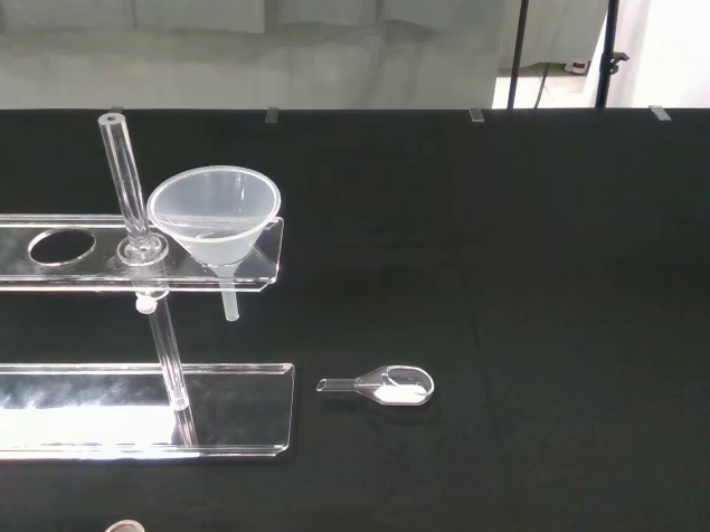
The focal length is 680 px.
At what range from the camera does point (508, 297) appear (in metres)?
0.73

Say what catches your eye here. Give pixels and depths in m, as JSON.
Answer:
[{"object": "funnel stand", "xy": [132, 272], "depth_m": 0.480}]

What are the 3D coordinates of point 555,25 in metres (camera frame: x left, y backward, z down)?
(-0.684, -2.356, -0.826)

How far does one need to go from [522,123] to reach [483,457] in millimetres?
607

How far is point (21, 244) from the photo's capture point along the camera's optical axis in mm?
492

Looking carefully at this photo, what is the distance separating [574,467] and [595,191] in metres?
0.44

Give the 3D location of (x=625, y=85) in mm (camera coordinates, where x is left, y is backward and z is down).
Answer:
(-574, -1462, -384)

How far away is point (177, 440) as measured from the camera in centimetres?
58.6

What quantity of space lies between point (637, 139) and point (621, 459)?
57.6 cm

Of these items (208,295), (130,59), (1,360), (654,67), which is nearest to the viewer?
(1,360)

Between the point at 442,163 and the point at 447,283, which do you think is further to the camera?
the point at 442,163

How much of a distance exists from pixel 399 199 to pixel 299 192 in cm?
13.0

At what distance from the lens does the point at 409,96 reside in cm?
133.0

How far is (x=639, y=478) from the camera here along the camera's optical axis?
567 millimetres

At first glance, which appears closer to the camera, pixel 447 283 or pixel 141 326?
pixel 141 326

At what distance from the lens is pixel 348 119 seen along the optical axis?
1.03m

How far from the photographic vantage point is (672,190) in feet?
2.95

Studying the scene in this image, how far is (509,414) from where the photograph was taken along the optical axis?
614mm
